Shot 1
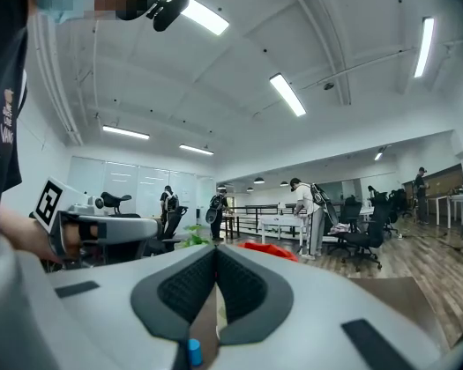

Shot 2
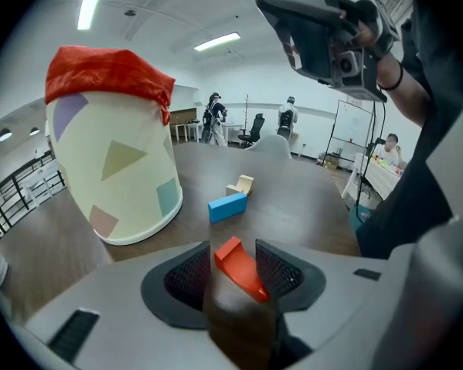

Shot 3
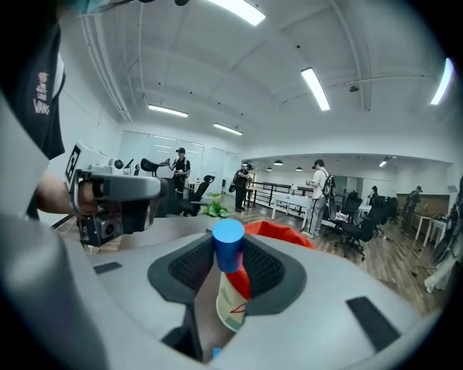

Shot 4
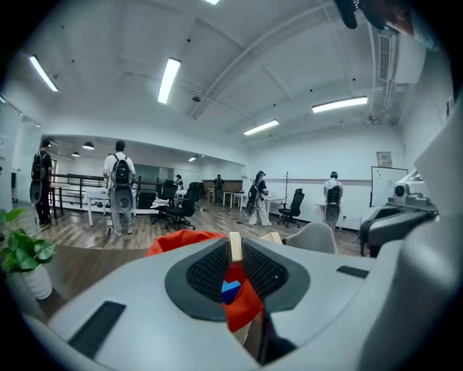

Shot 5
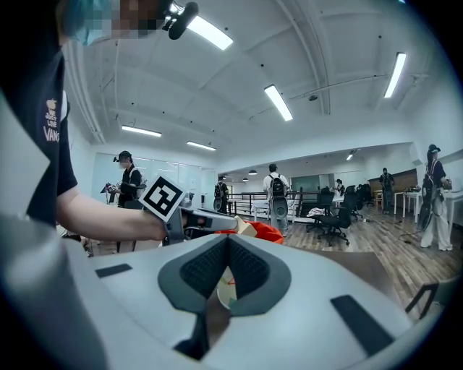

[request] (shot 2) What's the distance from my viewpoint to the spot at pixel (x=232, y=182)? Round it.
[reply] 1 ft
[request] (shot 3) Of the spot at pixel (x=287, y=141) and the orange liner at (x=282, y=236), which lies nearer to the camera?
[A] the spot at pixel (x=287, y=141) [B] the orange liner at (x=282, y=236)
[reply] [B]
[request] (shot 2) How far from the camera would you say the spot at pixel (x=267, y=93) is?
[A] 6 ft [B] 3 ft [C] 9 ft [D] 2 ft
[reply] [C]
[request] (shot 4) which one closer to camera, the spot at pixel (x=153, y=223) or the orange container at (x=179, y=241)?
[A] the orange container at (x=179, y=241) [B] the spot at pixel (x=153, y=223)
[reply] [A]
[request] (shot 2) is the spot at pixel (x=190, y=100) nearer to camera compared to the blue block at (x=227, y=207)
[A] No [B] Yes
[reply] [A]
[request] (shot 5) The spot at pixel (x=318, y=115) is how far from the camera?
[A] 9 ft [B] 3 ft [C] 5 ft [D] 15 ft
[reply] [A]
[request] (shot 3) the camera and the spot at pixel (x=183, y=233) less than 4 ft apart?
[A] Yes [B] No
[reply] [A]
